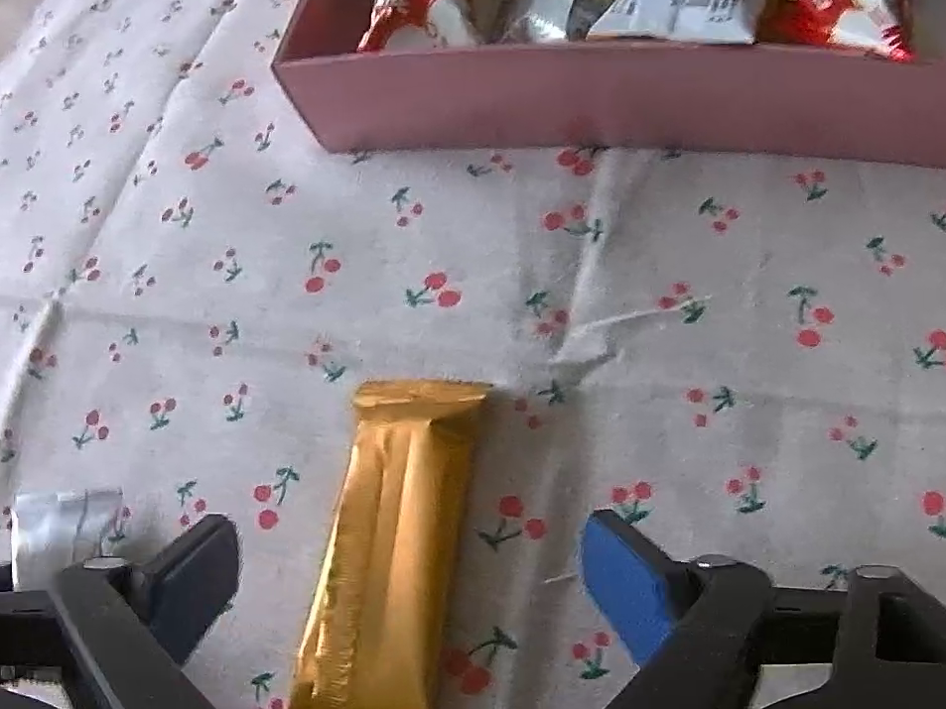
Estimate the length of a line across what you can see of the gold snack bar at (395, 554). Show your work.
Physical size ~ 3.3 cm
Endpoints: (327, 543), (456, 564)
Size in pixels = sqrt((456 - 327)**2 + (564 - 543)**2) = 131 px
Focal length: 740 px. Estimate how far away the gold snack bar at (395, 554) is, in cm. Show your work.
Distance from the camera = focal length * physical size / size in pixels = 740 * 3.3 / 131 = 18.6 cm
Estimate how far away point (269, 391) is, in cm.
22.3
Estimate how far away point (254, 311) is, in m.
0.239
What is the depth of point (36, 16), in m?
0.417
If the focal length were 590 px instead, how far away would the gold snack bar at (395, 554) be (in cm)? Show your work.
Distance from the camera = focal length * physical size / size in pixels = 590 * 3.3 / 131 = 14.9 cm
